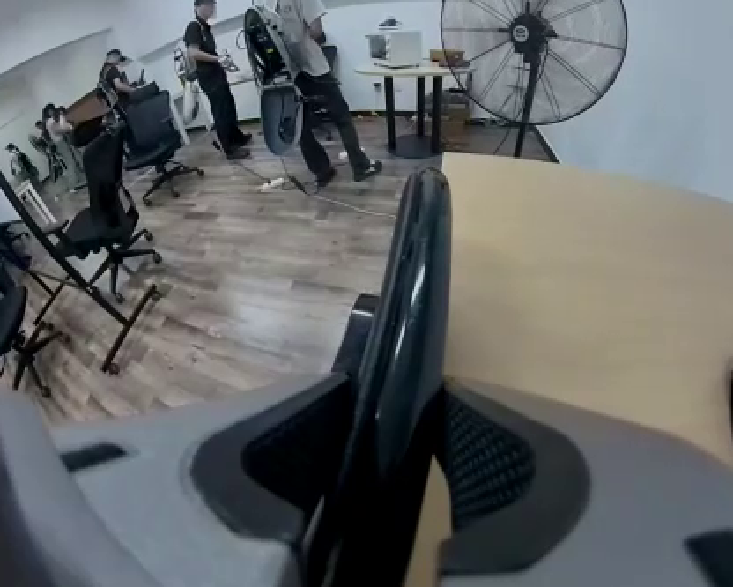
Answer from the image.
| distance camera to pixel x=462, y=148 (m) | 2.17 |
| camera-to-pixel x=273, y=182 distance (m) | 2.08 |
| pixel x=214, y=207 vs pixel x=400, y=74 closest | pixel x=400, y=74 |
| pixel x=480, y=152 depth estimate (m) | 2.10 |
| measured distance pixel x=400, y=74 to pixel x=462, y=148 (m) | 0.99 |
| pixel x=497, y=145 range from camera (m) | 2.16 |
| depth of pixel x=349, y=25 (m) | 2.07 |
